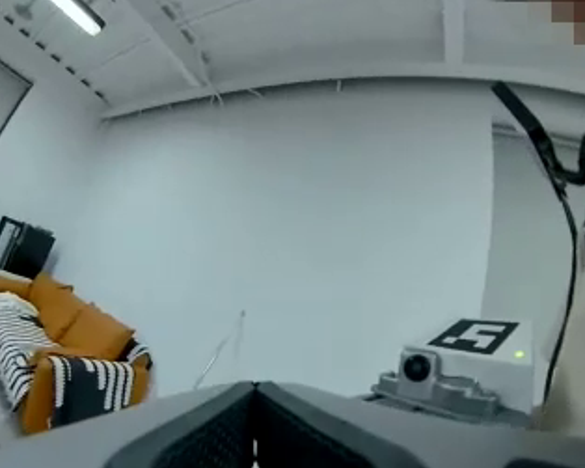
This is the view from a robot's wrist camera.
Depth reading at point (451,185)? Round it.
1.4 metres

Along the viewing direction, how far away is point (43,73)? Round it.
2.3 metres

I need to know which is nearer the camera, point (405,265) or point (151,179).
Point (405,265)

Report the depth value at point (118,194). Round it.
2.4 metres

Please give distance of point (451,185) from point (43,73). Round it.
4.2 metres

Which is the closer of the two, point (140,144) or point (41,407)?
Point (41,407)

